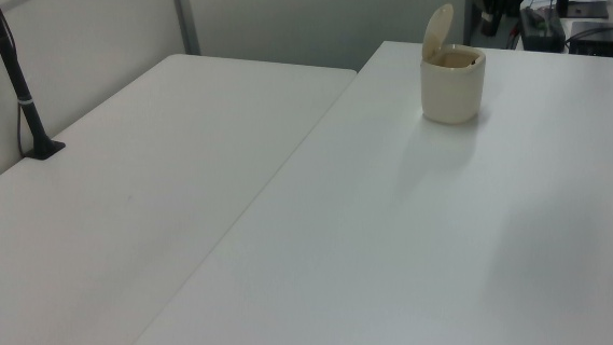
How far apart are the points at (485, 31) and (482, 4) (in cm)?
5.4
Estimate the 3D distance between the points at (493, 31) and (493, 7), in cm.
4.7
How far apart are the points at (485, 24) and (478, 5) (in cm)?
3.3
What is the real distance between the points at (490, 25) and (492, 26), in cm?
1.5
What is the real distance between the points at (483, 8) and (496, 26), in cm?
5.2
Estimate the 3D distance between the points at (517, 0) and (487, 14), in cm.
5.5
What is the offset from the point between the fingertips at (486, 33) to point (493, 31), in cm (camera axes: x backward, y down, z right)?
1.0, -0.1, 1.0
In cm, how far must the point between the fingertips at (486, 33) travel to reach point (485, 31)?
1.6
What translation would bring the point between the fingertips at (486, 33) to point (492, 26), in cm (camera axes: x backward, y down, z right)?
1.0, -1.0, 0.8
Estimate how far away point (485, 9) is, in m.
1.03
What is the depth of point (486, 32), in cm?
107.2
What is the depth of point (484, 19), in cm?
106.1
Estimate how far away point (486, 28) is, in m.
1.07
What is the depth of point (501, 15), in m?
1.06
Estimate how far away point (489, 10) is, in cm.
104.6
